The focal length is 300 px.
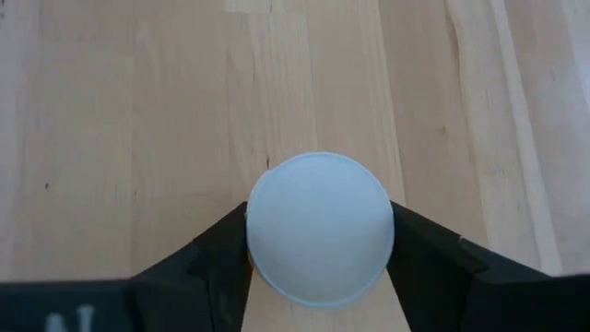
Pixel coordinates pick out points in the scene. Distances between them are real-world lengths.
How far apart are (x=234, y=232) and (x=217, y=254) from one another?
0.012 metres

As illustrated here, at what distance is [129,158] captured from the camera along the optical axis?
147mm

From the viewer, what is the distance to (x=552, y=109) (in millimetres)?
192

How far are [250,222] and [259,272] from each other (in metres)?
0.014

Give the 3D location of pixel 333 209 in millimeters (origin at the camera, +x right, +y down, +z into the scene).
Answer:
(11, 13, 89)

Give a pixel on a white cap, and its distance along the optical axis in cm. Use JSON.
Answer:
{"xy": [321, 230], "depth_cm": 8.7}

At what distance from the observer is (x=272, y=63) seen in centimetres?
16.8

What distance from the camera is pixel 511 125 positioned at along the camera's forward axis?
0.185 metres

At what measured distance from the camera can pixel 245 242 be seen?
8.4 centimetres

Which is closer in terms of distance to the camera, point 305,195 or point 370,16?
point 305,195

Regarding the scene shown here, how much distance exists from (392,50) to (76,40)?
175mm

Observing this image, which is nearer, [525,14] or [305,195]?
[305,195]

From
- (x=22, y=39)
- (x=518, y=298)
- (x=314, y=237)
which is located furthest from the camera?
(x=22, y=39)

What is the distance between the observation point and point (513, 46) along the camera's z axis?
0.196 m

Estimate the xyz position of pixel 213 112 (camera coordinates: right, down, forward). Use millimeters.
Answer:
(-43, -28, 158)

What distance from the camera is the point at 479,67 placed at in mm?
189

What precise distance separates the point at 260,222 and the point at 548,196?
0.188m

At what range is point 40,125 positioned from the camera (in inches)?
5.66
